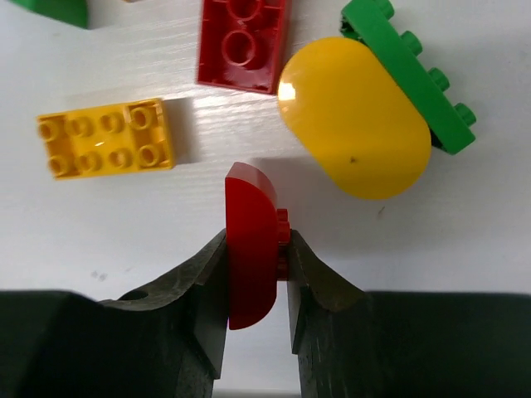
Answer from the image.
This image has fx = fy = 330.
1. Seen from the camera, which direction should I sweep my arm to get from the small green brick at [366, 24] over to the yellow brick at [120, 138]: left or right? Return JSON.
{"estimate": "left"}
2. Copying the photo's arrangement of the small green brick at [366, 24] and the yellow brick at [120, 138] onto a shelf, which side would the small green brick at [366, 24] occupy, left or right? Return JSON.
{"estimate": "right"}
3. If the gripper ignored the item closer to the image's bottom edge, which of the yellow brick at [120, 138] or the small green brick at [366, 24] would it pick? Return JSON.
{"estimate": "the small green brick"}
